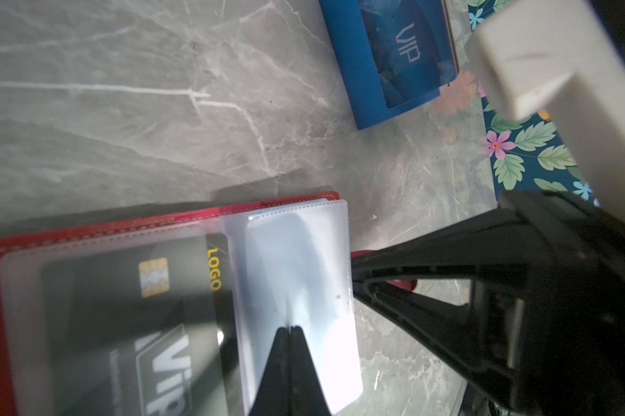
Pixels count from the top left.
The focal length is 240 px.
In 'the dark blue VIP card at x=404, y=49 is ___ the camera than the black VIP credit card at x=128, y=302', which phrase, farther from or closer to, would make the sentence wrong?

closer to

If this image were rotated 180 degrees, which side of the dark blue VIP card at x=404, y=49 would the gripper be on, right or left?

right

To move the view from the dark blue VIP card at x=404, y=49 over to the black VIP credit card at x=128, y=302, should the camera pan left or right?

left

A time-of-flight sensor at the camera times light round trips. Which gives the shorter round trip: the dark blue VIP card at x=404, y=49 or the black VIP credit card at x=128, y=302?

the black VIP credit card

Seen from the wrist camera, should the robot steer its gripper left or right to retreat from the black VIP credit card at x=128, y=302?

right

